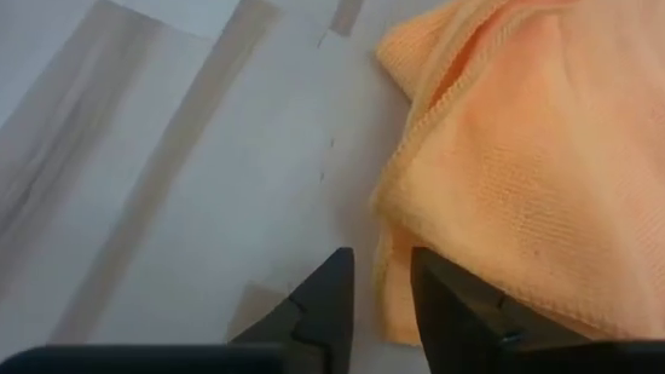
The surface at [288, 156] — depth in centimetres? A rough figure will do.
13 cm
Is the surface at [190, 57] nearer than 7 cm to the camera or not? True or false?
false
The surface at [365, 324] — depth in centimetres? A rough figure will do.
12 cm
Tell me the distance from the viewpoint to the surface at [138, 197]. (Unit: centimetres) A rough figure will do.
12 cm
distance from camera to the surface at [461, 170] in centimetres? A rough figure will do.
12 cm
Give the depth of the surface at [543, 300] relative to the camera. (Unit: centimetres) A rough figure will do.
11 cm
